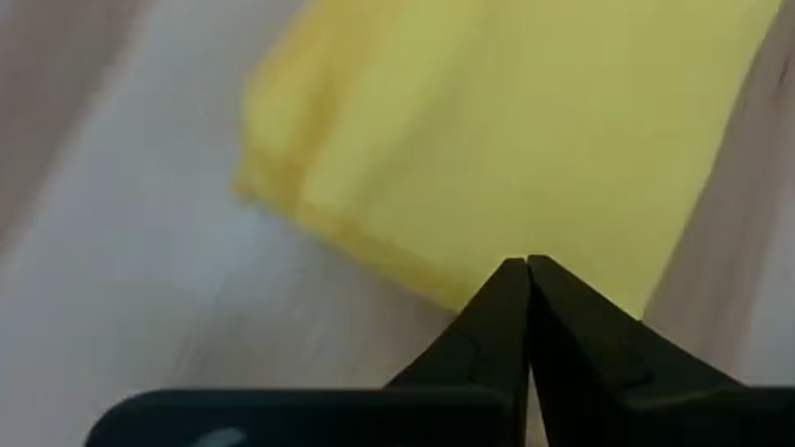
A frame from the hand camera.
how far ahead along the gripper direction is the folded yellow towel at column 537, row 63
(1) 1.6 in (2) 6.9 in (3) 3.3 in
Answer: 1
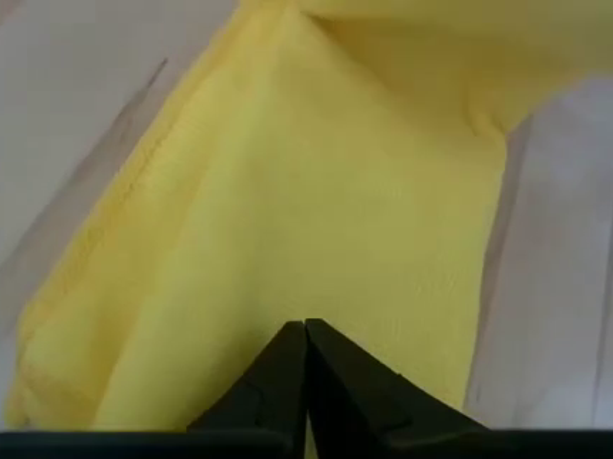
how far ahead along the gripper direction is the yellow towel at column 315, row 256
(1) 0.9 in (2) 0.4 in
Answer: 1
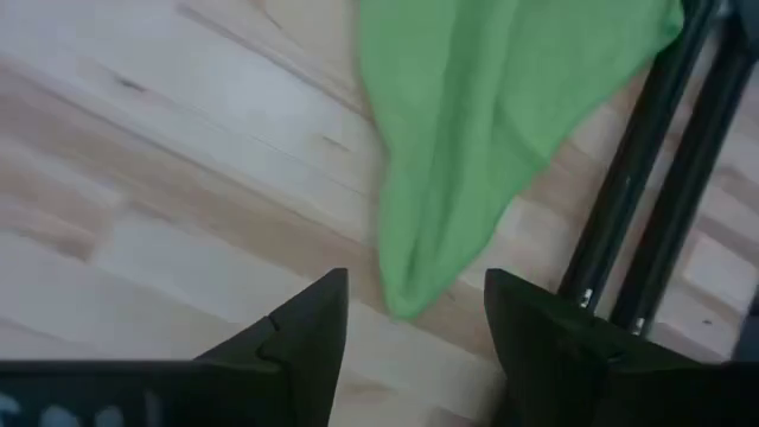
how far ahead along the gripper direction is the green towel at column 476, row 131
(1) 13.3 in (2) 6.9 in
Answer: 2
